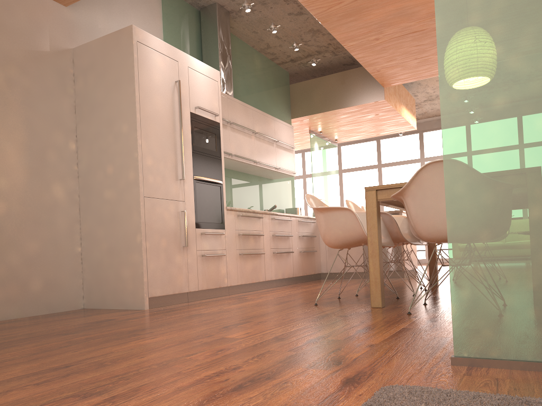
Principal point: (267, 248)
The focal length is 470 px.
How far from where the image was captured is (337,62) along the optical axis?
741 cm

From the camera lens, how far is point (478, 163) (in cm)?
147

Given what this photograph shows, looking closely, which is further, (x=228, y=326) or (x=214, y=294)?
(x=214, y=294)

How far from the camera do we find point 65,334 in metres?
2.57

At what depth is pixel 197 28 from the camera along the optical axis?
18.5 feet

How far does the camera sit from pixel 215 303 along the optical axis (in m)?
3.92

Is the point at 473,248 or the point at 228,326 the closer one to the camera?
the point at 473,248

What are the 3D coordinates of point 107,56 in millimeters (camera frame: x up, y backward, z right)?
(1590, -3865, -1322)

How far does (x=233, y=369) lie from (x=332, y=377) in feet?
1.17

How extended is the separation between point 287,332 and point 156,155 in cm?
223

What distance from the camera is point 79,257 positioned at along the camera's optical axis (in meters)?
4.03

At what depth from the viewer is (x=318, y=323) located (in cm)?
253

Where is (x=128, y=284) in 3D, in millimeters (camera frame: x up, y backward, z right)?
(-290, -3773, -1121)

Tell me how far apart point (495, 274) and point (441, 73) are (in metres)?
0.67

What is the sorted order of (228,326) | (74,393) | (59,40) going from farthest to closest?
(59,40), (228,326), (74,393)

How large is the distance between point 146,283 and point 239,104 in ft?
9.36

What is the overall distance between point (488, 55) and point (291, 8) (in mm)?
4883

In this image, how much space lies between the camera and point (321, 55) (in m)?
7.14

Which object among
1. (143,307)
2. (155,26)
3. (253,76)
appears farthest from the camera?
(253,76)

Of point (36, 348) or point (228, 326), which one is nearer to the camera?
point (36, 348)

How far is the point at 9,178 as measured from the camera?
353cm

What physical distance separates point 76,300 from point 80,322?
989 mm

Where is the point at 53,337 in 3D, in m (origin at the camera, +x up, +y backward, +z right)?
(-0.48, -2.52, -1.16)
